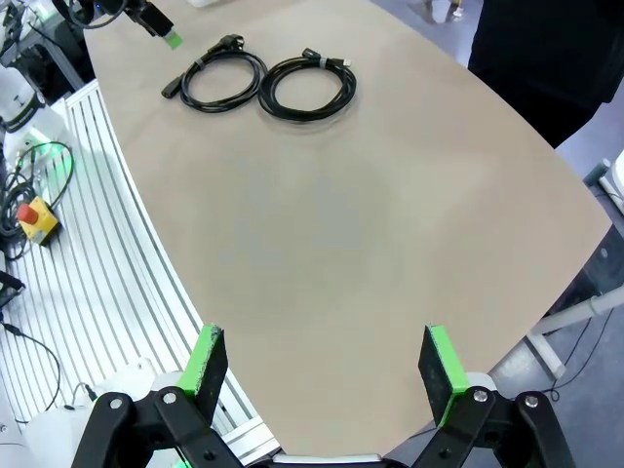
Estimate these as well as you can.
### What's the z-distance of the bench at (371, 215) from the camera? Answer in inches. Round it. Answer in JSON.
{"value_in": 18}

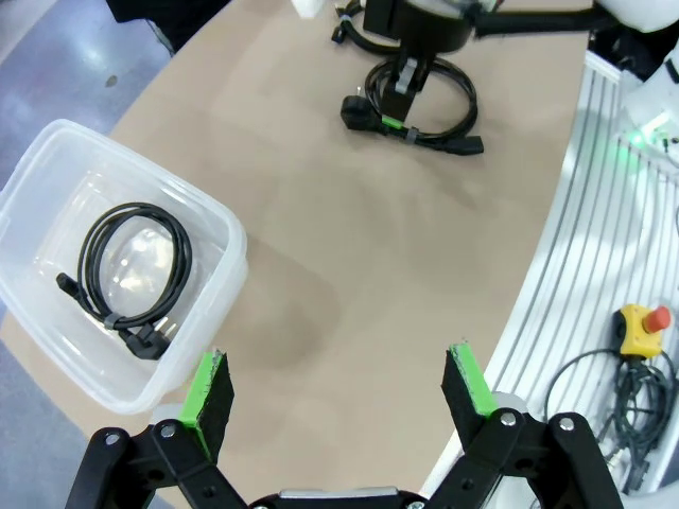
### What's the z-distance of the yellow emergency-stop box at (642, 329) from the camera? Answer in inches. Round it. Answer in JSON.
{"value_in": 18}

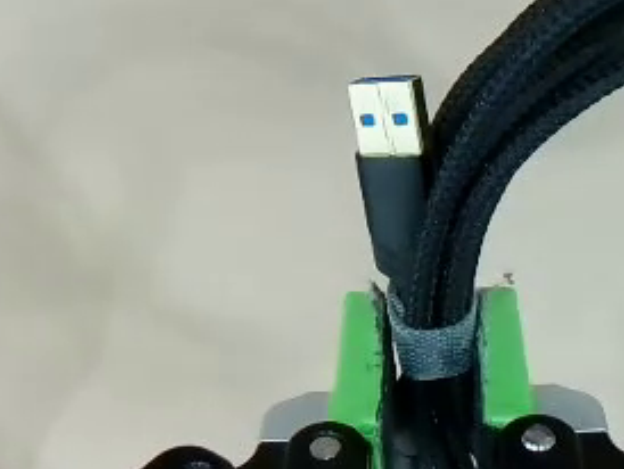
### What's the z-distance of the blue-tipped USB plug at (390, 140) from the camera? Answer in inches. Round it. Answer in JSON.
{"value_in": 5}

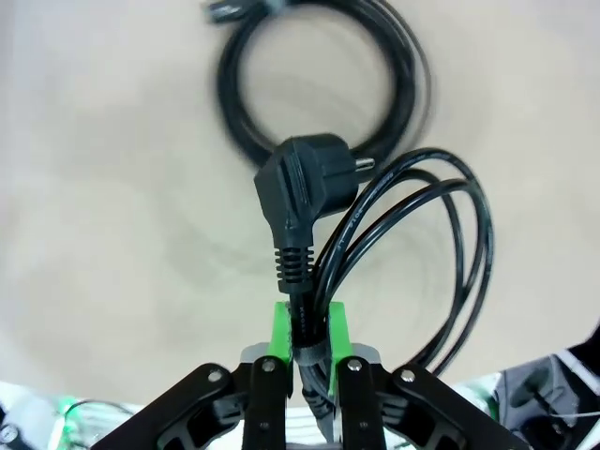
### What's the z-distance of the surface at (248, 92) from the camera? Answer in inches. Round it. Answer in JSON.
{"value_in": 9}

